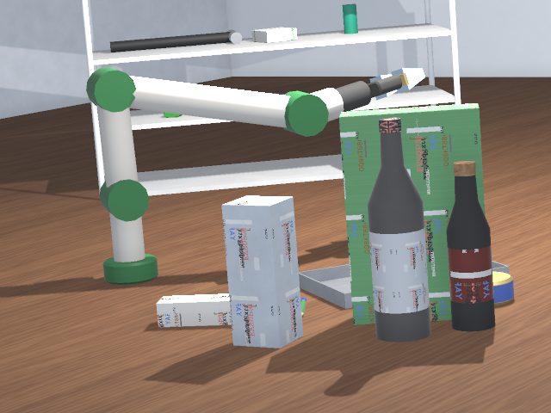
<question>From where this photo was taken, how far away is the bottle at pixel (398,245)? Reply in plain English.</question>
<answer>The bottle at pixel (398,245) sits about 2.20 meters away.</answer>
<question>How far does the box at pixel (263,271) lie from the point of view of this shot? Reply in plain English.</question>
<answer>I'd estimate 2.22 meters.</answer>
<question>Taking 1 meter as the threshold, is pixel (34,410) beyond it from the camera?</question>
<answer>yes</answer>
<question>Pixel (232,283) or pixel (518,171): which one is nearer the camera? Reply in plain English.</question>
<answer>Looks like pixel (232,283).</answer>
<question>Please compare pixel (361,318) and pixel (508,103) and say which is nearer to the camera. Reply in plain English.</question>
<answer>The closer one is pixel (361,318).</answer>
<question>How far off is the bottle at pixel (398,245) from the box at pixel (263,271)? Reply in plain English.</question>
<answer>Roughly 0.19 meters.</answer>
